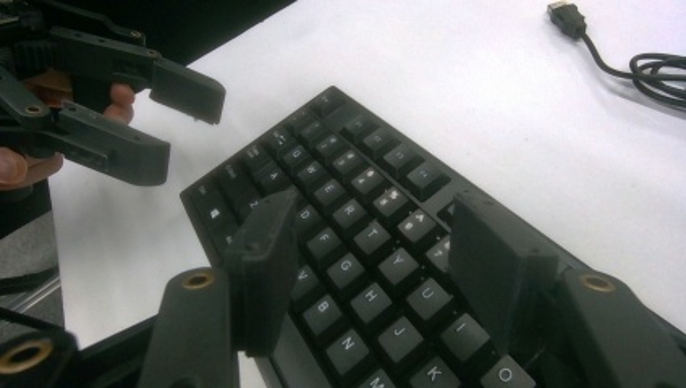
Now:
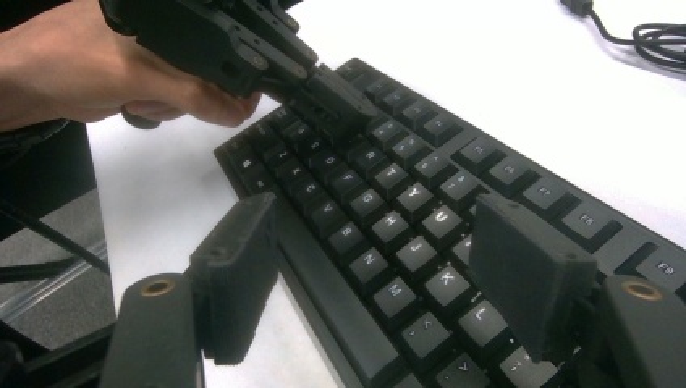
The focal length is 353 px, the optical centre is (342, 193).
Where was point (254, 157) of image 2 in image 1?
[224, 206]
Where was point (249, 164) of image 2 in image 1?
[218, 214]
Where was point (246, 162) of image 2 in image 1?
[214, 212]
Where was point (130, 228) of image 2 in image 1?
[89, 283]
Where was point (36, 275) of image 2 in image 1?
[13, 290]
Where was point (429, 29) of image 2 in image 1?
[413, 50]
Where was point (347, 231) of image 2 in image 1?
[322, 307]
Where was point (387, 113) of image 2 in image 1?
[367, 157]
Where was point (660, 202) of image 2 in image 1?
[667, 270]
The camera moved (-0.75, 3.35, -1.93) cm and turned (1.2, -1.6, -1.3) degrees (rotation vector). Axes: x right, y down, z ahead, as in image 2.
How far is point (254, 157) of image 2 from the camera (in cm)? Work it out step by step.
Match in image 1: (224, 206)
Lens distortion: small
Without the rotation = (224, 206) rotated by (-1.2, 1.6, 1.3) degrees = (234, 211)
Shift in y = 211 − 157 = 54 px
Pixels from centre = 211 − 193 = 18 px
Depth = (focal length × move down − pixels from centre × move ahead) ÷ shift = (353 × 3.35 − 18 × (-1.93)) ÷ 54 = (1182.55 − (-34.74)) ÷ 54 = 1217.29 ÷ 54 = 22.5 cm
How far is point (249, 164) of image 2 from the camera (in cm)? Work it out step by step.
Match in image 1: (218, 214)
Lens distortion: small
Without the rotation = (218, 214) rotated by (-1.2, 1.6, 1.3) degrees = (228, 219)
Shift in y = 219 − 164 = 55 px
Pixels from centre = 219 − 193 = 26 px
Depth = (focal length × move down − pixels from centre × move ahead) ÷ shift = (353 × 3.35 − 26 × (-1.93)) ÷ 55 = (1182.55 − (-50.18)) ÷ 55 = 1232.73 ÷ 55 = 22.4 cm
